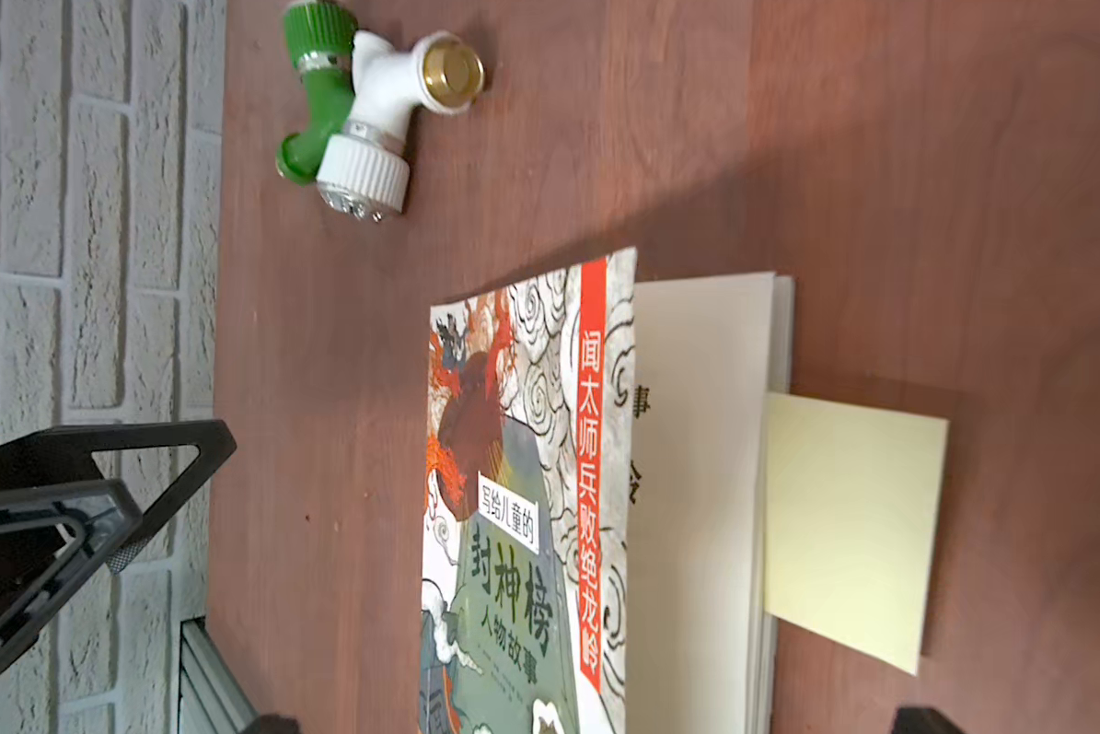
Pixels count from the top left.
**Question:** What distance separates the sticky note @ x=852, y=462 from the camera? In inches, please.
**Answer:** 5.6 inches

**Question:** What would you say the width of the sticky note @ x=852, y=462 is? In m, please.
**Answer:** 0.039 metres

